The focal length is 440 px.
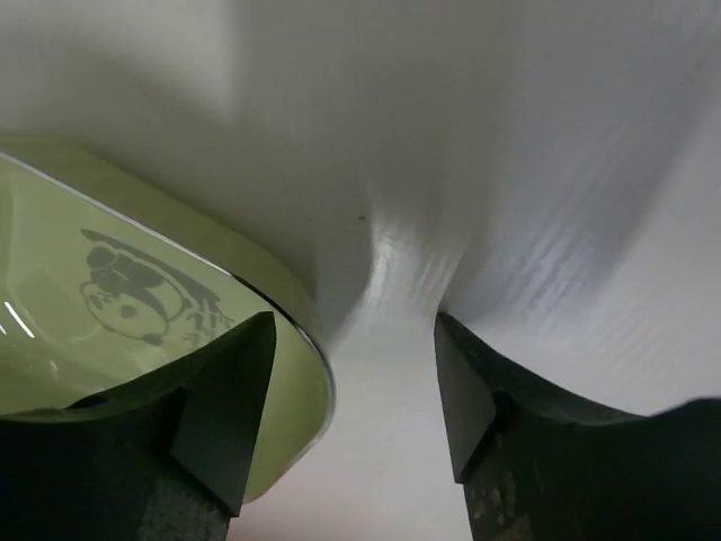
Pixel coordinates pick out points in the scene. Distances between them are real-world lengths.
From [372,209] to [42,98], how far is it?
0.098 m

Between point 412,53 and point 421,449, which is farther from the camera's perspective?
point 421,449

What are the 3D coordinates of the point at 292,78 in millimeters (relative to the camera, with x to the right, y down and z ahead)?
(-20, -47, 110)

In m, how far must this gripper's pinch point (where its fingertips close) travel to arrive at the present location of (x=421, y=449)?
0.081

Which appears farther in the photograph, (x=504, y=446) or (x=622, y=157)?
(x=622, y=157)

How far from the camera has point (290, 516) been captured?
0.822 ft

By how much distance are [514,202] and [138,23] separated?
4.20 inches

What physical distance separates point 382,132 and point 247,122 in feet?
0.120

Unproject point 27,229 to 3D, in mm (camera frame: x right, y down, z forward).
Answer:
(-116, -13, 148)

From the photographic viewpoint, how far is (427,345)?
15.7cm

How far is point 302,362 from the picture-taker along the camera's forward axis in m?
0.161

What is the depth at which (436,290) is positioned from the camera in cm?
14.2

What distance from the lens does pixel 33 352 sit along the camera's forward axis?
18.3 cm

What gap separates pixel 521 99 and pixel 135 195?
4.19 inches

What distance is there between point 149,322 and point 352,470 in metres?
0.117

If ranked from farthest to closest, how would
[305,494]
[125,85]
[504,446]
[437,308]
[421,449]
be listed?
[305,494] → [421,449] → [437,308] → [125,85] → [504,446]

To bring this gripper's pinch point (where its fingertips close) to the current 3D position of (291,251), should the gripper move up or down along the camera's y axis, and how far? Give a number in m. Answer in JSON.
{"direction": "up", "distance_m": 0.024}

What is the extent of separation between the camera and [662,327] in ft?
0.455

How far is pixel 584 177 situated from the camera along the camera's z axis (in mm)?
115

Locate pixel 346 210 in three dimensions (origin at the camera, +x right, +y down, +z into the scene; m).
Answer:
(-0.007, -0.017, 0.130)

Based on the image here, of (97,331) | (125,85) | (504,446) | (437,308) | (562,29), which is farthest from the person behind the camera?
(97,331)

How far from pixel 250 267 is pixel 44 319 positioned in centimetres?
10.6

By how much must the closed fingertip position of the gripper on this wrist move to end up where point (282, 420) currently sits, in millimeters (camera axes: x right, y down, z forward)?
(-28, 39, 18)

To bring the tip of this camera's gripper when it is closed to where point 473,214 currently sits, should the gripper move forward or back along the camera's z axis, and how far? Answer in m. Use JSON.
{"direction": "back", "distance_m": 0.024}

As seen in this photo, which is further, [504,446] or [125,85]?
[125,85]

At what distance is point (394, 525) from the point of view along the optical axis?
23.9cm

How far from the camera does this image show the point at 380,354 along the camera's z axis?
16.3cm
